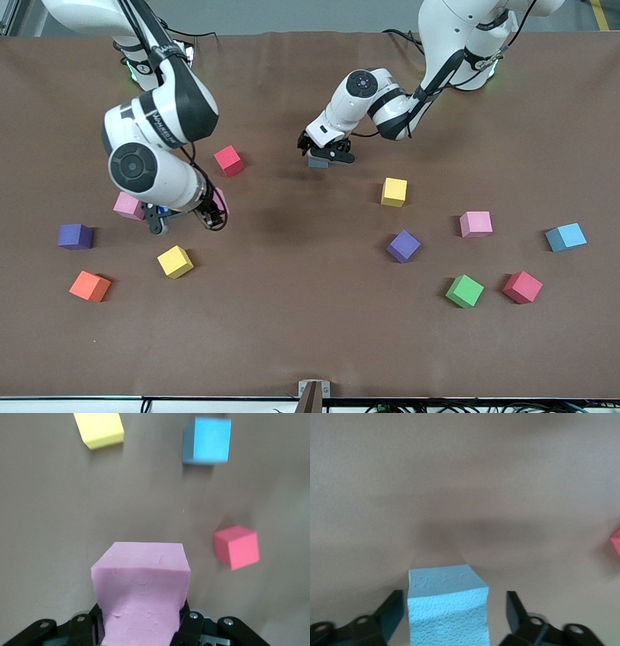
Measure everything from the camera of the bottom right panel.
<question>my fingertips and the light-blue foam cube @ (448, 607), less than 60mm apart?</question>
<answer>yep</answer>
